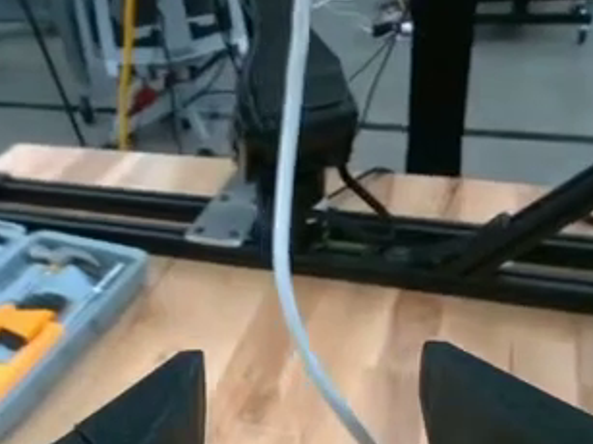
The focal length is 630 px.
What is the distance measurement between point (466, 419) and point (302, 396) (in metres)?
0.329

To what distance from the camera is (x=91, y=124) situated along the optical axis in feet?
9.022

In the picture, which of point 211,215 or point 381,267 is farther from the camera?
point 211,215

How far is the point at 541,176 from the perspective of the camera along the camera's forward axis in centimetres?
211.4

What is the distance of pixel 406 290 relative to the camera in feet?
1.616

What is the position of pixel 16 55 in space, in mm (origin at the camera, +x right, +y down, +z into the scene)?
(-1650, -980, 3642)

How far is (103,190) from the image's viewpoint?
0.628 meters

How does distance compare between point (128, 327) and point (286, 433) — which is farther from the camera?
point (128, 327)

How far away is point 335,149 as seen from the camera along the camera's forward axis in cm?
47.4

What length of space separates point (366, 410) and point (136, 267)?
21.8cm

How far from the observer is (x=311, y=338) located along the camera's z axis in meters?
0.451

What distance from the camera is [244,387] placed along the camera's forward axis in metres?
0.413

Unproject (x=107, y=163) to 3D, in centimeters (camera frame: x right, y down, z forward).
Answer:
(-21.7, -6.6, 70.7)

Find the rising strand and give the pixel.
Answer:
(284, 209)

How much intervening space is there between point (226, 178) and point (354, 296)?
0.229 m

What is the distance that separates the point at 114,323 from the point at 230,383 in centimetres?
11.7

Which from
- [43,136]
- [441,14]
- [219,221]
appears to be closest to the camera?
[219,221]

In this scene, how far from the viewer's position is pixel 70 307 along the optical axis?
0.458 m
